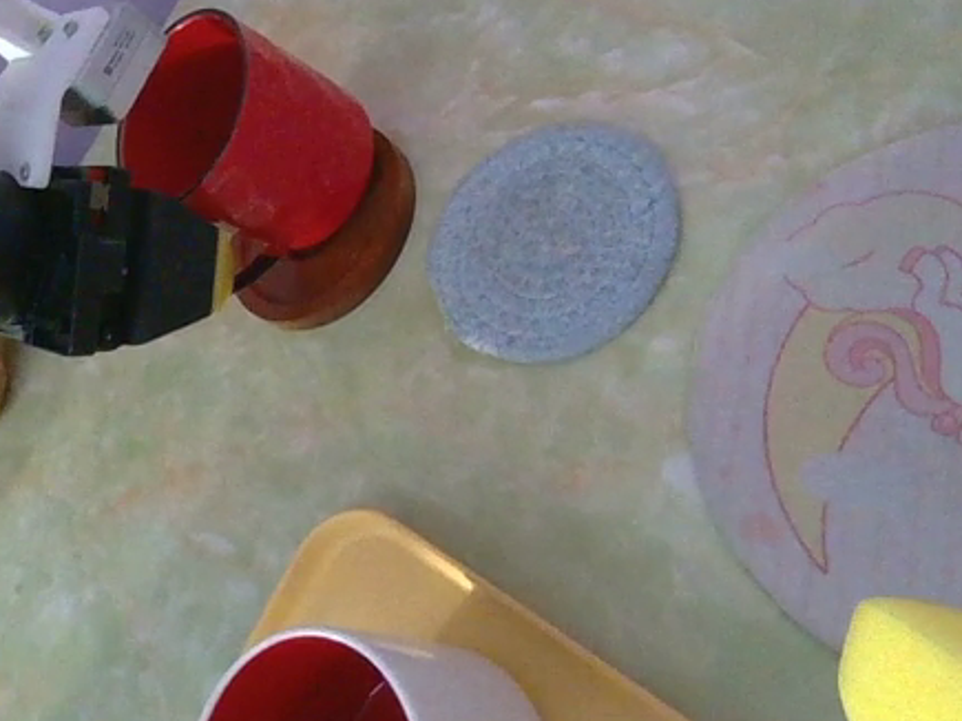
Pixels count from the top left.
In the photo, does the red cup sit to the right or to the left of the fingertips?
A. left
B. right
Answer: A.
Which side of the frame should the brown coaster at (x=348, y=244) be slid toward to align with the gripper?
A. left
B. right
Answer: B.
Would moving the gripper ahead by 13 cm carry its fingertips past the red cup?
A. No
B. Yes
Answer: A.
